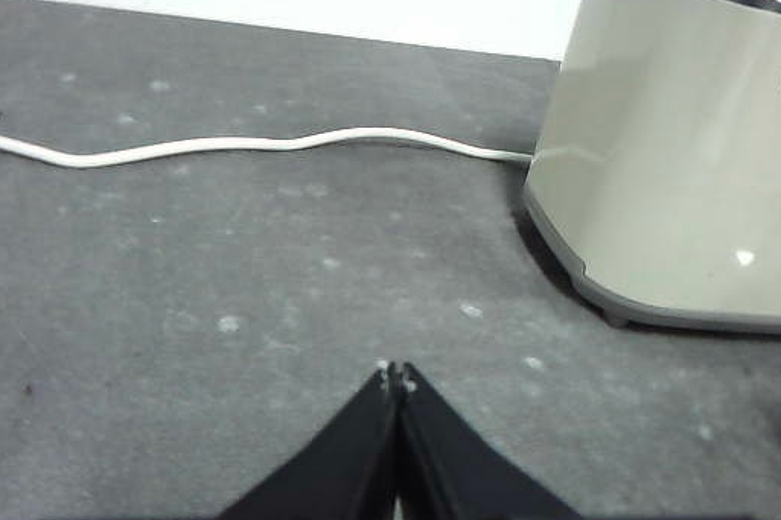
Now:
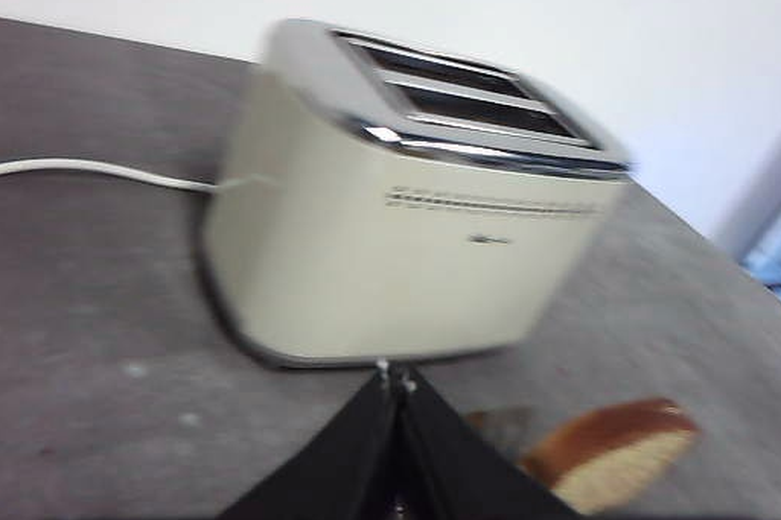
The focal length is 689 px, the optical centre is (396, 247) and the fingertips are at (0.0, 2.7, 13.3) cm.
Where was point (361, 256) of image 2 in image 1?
[745, 168]
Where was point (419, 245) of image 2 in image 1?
out of view
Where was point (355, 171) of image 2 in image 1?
[742, 45]
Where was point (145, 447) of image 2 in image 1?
[491, 382]
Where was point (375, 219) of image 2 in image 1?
[762, 112]
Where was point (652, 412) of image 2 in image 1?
out of view
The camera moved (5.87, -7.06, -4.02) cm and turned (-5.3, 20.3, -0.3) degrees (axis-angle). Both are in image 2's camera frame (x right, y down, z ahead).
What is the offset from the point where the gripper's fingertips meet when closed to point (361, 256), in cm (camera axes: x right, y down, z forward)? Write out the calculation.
In image 1: (745, 168)
Lens distortion: small
Corrected for the turn = (745, 168) rotated by (5.3, -20.3, 0.3) degrees = (478, 115)
Parallax in y = 115 − 256 = -141 px
Pixels from centre = 115 − 247 = -132 px
Depth = (focal length × move down − pixels from centre × move ahead) / parallax = (689 × (-7.06) − (-132) × (-4.02)) / (-141) = (-4864.34 − 530.64) / (-141) = -5394.98 / (-141) = 38.3 cm
Right of the camera = (x − centre x) × depth / focal length = (361 − 396) × 38.3 / 689 = -1.9 cm
Down from the camera = (y − centre y) × depth / focal length = (256 − 247) × 38.3 / 689 = 0.5 cm
From the fingertips = (right, down, depth) − fingertips = (-1.9, 0.5, 38.3) − (0.0, 2.7, 13.3) = (-1.9, -2.2, 25.0) cm
If I closed now, would that point be between the fingertips? no
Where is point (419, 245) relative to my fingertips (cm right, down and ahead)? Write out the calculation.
In image 1: out of view, so can't triangulate
Depth ≈ 39.2 cm
Right of the camera = (x − centre x) × depth / focal length = (419 − 396) × 39.2 / 689 = 1.3 cm
Down from the camera = (y − centre y) × depth / focal length = (245 − 247) × 39.2 / 689 = -0.1 cm
From the fingertips = (right, down, depth) − fingertips = (1.3, -0.1, 39.2) − (0.0, 2.7, 13.3) = (1.3, -2.8, 25.9) cm
If I closed now, would that point be between the fingertips? no
